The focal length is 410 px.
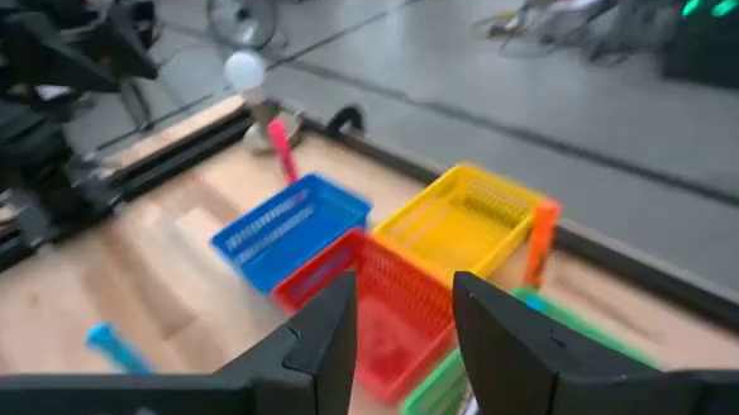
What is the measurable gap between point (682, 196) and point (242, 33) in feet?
10.374

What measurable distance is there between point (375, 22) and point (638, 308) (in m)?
3.840

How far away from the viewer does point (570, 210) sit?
1.666 metres

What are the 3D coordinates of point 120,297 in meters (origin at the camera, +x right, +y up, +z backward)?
(-0.296, -0.108, -0.481)

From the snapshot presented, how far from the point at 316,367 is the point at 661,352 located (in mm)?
402

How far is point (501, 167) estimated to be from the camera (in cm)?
193.8

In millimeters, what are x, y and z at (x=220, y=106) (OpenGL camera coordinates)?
(-291, 197, -802)

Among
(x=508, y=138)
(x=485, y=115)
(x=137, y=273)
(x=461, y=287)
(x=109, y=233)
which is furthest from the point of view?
(x=485, y=115)

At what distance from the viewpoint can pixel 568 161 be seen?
1903 millimetres

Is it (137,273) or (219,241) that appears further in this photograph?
(137,273)

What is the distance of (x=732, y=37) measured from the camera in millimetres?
2070

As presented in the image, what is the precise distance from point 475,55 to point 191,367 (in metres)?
2.961

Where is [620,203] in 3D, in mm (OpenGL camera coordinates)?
(1017, 18, -1657)

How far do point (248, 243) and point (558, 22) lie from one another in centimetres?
340.2

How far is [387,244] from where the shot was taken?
40.8 cm

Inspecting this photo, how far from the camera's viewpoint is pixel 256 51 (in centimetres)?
344.4

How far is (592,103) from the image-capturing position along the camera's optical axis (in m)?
2.249

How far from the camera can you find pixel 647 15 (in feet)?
8.709

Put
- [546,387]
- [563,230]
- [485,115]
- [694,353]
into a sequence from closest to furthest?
[546,387]
[694,353]
[563,230]
[485,115]

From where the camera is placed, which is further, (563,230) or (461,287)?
(563,230)

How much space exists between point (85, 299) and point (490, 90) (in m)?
2.442

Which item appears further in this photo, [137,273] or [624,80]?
[624,80]

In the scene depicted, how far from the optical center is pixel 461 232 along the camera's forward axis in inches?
18.92
